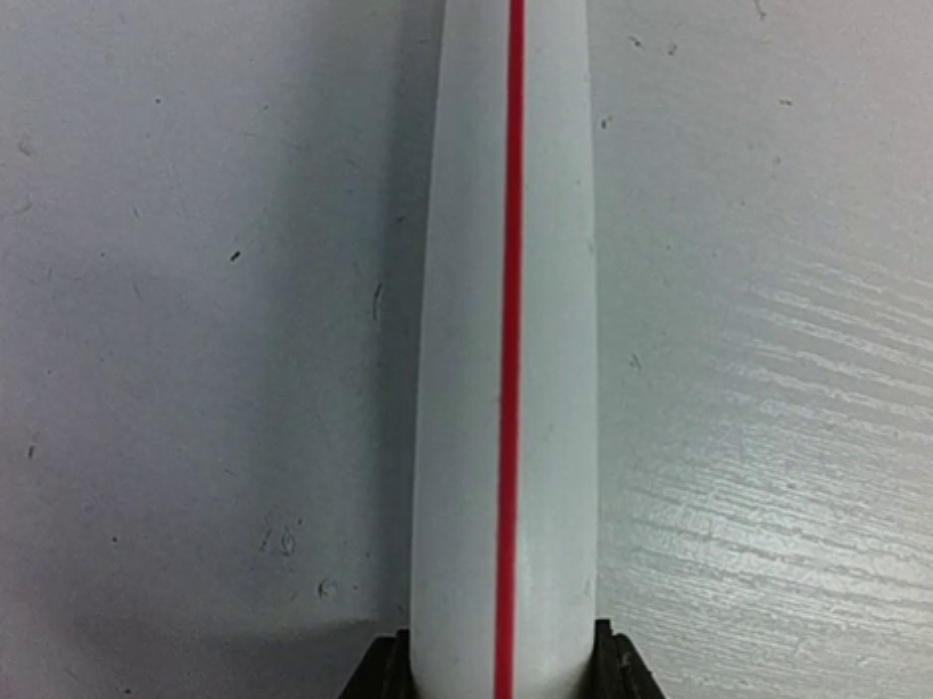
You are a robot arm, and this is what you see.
**Question:** For a straight-on approach to the white pipe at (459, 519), what lateral and vertical repositioning does the gripper need first? Answer in centimetres. No need to be exact. Positive means left and down.
**Answer:** [1, -2]

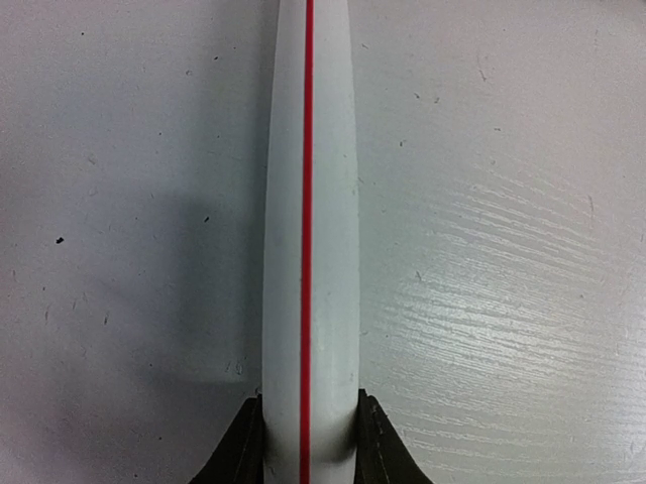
**Question:** For a straight-on approach to the white pipe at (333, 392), what lateral and vertical repositioning does the gripper need first? Answer in centimetres. No need to be exact. Use signs: + is left and down.
**Answer:** [0, -1]

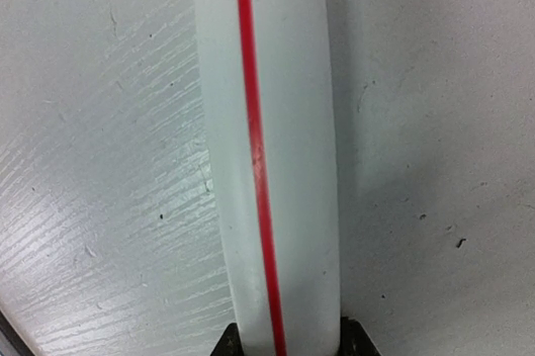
**Question:** For a straight-on approach to the white pipe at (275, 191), what lateral and vertical repositioning does the gripper need first? Answer in centimetres. No need to be exact. Use signs: + is left and down.
**Answer:** [1, -5]

